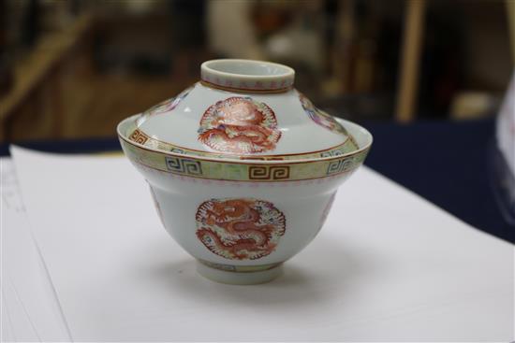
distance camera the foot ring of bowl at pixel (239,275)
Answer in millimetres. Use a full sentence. In camera coordinates, the foot ring of bowl at pixel (239,275) has a depth of 460 mm.
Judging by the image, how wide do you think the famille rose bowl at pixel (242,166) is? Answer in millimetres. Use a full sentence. The famille rose bowl at pixel (242,166) is approximately 96 mm in width.
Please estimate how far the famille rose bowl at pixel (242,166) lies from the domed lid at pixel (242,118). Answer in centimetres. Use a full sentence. A straight line from the famille rose bowl at pixel (242,166) to the domed lid at pixel (242,118) would be 3.1 cm long.
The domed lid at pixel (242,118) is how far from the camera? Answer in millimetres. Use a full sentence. The domed lid at pixel (242,118) is at a depth of 434 mm.
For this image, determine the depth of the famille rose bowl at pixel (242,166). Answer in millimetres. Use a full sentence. The camera is separated from the famille rose bowl at pixel (242,166) by 411 mm.
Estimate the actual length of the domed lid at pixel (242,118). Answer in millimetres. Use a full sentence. Lengthwise, the domed lid at pixel (242,118) comes in at around 88 mm.
